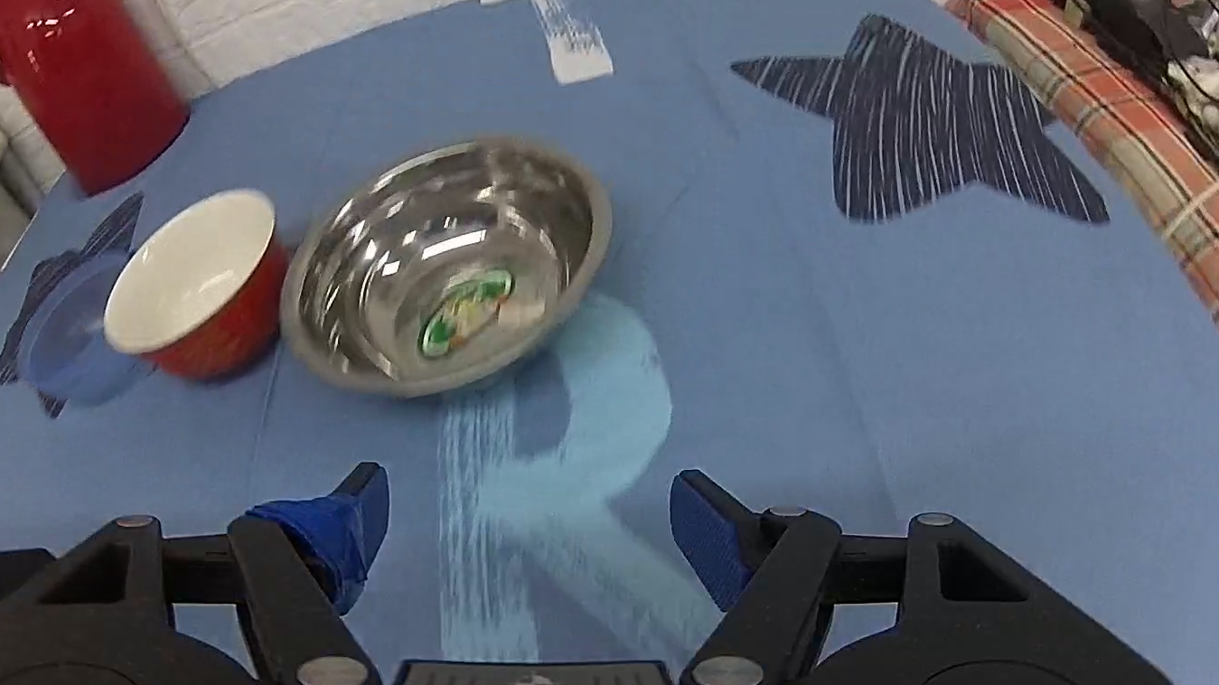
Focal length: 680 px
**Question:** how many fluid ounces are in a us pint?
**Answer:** 16 fluid ounces

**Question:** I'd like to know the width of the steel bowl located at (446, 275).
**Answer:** 14.2 centimeters

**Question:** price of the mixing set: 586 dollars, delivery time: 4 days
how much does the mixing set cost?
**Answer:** 586 dollars

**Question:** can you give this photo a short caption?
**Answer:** robot gripper over bowls on a blue cloth

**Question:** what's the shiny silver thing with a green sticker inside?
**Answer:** a metal bowl

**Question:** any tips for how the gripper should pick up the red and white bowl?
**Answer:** pinch it gently by the rim

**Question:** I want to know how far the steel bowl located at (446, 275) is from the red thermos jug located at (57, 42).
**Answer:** 46.3 centimeters

